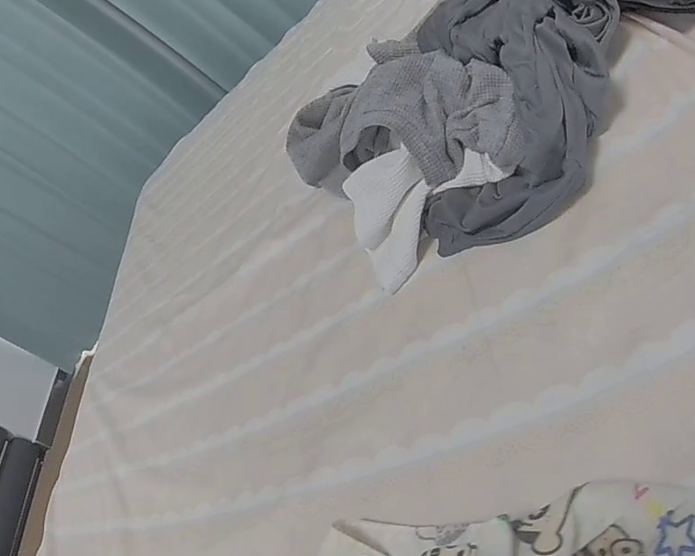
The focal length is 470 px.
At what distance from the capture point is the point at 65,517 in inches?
21.85

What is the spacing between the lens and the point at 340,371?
41.1 centimetres

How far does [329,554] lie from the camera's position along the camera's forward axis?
0.288 metres

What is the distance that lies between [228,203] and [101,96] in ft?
3.052

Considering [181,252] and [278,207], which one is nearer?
[278,207]

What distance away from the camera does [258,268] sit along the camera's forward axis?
0.596 meters

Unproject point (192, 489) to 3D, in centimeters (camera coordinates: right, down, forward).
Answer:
(-14.7, 21.7, 43.1)

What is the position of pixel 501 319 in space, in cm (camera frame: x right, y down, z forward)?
(10.9, 2.7, 34.5)

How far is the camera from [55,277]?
1.777m

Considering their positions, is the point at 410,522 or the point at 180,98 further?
the point at 180,98

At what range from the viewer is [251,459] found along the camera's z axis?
40.8 centimetres

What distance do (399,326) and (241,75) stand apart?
50.48 inches

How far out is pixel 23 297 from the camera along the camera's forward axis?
5.888 ft

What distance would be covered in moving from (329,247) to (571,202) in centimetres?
25.2

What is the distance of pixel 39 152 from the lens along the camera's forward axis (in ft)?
4.624

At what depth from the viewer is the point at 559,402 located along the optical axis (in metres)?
0.285

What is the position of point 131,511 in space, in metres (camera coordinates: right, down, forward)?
(-0.239, 0.277, 0.467)

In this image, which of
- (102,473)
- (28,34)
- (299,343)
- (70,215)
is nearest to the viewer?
(299,343)

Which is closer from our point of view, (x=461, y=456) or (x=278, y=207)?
(x=461, y=456)

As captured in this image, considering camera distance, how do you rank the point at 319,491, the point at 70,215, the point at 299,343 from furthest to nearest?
the point at 70,215 > the point at 299,343 > the point at 319,491

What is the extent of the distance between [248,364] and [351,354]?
0.451 ft

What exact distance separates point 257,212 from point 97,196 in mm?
1205

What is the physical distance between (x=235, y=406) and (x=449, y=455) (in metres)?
0.246
